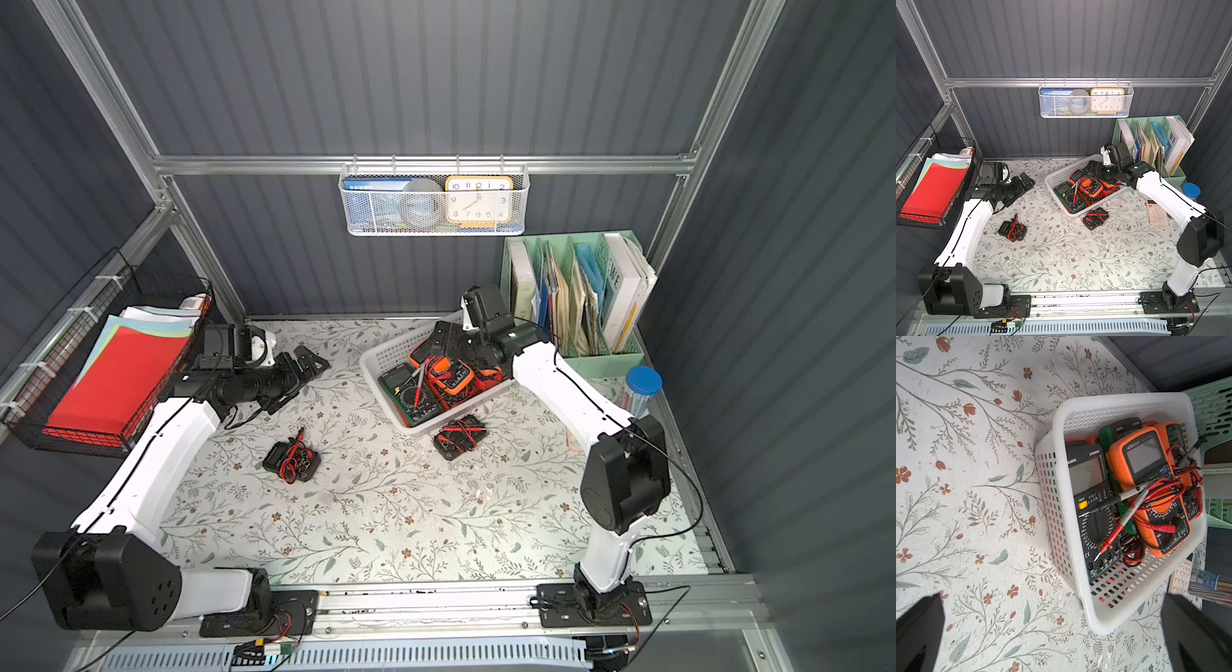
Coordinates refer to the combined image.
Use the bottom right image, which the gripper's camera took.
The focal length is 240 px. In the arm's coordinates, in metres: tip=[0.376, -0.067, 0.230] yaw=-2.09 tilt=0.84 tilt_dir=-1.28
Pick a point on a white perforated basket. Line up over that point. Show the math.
White perforated basket: pixel (1047, 501)
Spot straight below the gripper: (933, 538)
Offset right in the image ≈ 0.140 m
Offset up in the image ≈ 0.039 m
Image right, in the arm's axes = (cos(yaw), sin(yaw)) = (cos(-2.09), sin(-2.09)) = (-0.496, -0.868)
Image up, in the arm's axes = (-sin(yaw), cos(yaw)) = (0.868, -0.496)
Move = offset right × image right + offset up × image up = 0.140 × (-0.496, -0.868) + 0.039 × (0.868, -0.496) = (-0.036, -0.141) m
New position = tip + move = (0.376, -0.067) + (-0.036, -0.141) = (0.340, -0.208) m
Distance to move = √((-0.036)² + (-0.141)²) = 0.146 m
Lined up already (within 0.02 m)? 0.146 ≥ 0.02, so no
